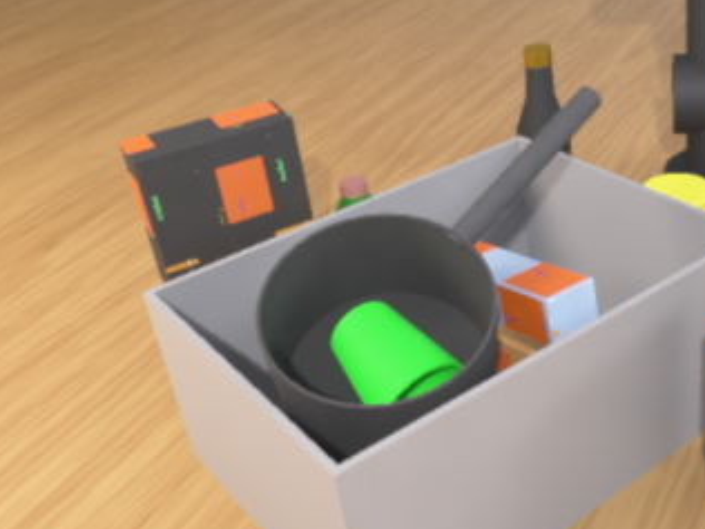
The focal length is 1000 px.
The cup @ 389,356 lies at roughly 69.4 cm from the camera.
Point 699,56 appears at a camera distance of 108.6 cm.
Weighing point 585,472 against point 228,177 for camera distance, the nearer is point 585,472.
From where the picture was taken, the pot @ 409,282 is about 81.8 cm away.
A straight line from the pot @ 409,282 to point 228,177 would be 25.5 cm long.
